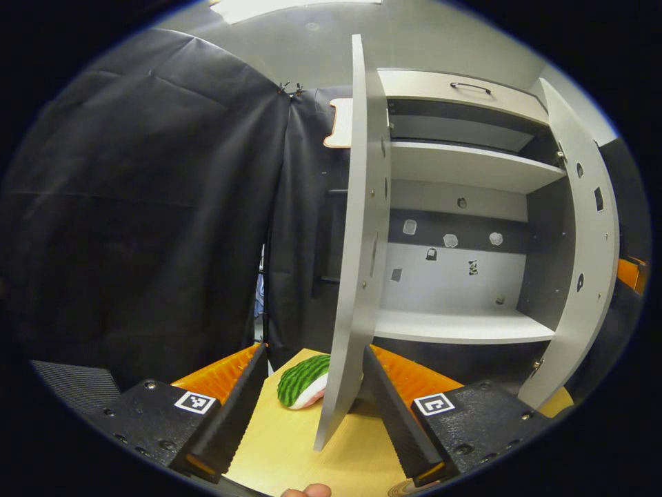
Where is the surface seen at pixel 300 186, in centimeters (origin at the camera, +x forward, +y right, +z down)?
(84.1, -12.0, -28.3)

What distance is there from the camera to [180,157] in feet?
1.451

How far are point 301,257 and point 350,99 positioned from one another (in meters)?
0.840

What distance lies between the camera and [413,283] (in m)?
0.628

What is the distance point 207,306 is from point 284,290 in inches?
12.45

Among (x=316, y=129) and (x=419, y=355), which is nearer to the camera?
(x=419, y=355)

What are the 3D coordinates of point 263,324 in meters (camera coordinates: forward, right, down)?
(0.830, -0.274, 0.354)

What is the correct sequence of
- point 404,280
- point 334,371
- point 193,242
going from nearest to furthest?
point 334,371, point 193,242, point 404,280

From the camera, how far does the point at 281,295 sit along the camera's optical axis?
0.821m

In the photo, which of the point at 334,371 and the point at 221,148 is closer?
the point at 334,371

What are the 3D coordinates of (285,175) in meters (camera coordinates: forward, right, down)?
(0.825, -0.177, -0.331)

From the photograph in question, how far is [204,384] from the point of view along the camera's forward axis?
75 millimetres

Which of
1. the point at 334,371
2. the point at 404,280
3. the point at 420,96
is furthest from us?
the point at 404,280

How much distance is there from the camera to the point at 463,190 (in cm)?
58.1

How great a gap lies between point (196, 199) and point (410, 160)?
1.905 ft

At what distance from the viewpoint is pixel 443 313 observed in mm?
540

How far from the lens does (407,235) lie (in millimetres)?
635

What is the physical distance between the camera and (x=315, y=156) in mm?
846

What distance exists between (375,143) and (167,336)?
26.38 inches

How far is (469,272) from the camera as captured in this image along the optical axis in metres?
0.574

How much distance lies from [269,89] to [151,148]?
0.686 m

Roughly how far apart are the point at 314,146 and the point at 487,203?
0.716 m

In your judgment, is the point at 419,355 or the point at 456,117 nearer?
the point at 456,117
